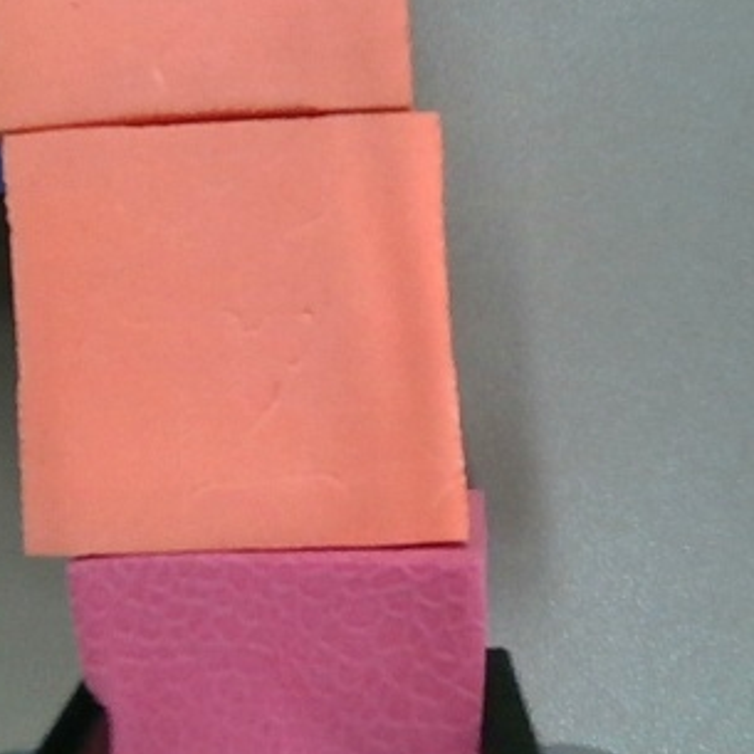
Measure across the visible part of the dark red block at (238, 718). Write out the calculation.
Actual size: about 5.3 cm
Edge pixels: (106, 722), (482, 712)
Apparent size = sqrt((482 - 106)^2 + (722 - 712)^2) = 376 px
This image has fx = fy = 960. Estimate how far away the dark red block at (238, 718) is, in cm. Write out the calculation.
Depth = focal length * actual size / apparent size = 960 * 5.3 / 376 = 13.5 cm
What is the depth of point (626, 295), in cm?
18.6
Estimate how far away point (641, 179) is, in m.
0.187
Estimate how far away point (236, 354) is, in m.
0.131
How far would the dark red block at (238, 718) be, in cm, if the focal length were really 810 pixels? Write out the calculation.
Depth = focal length * actual size / apparent size = 810 * 5.3 / 376 = 11.4 cm
